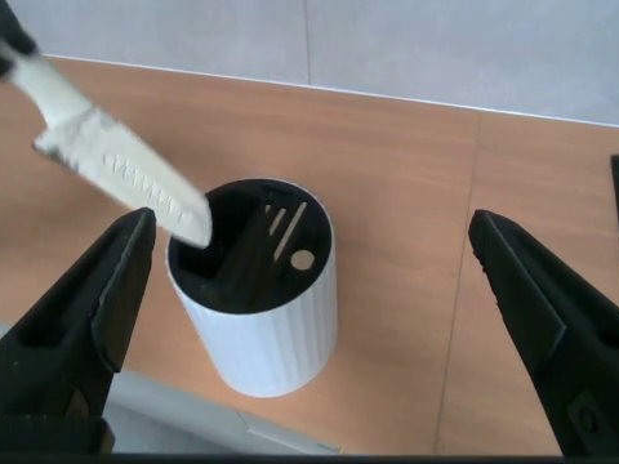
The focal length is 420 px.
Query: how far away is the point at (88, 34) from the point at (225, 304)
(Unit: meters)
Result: approx 0.859 metres
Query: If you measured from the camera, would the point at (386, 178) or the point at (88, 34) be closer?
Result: The point at (386, 178) is closer to the camera.
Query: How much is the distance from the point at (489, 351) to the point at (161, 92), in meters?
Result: approx 0.785 metres
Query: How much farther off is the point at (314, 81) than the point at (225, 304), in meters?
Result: That's about 0.475 metres.
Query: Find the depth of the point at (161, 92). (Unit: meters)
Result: 0.883 metres from the camera.
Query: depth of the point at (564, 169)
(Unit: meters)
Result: 0.691 metres.
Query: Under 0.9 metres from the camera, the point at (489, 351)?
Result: Yes.
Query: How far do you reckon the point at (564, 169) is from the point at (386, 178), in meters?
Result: Just about 0.281 metres.
